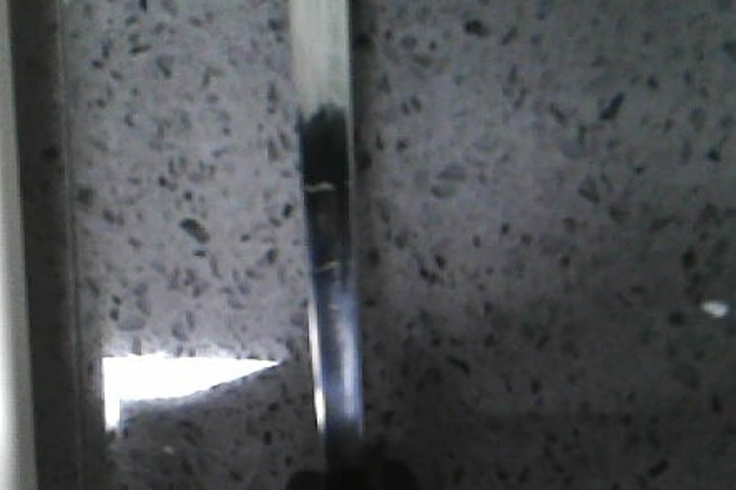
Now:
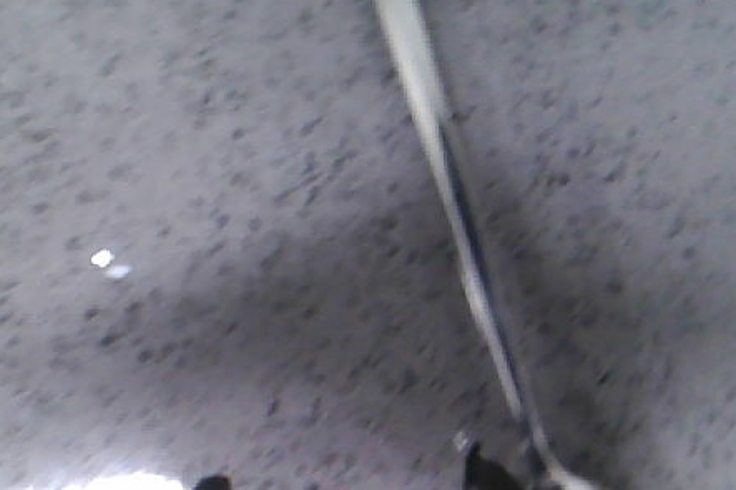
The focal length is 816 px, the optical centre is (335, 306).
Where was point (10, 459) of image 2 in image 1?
out of view
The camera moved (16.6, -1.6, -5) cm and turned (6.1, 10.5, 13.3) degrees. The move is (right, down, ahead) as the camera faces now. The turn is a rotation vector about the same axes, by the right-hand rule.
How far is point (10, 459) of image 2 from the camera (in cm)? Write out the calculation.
In image 1: out of view, so can't triangulate
Depth ~ 17.9 cm
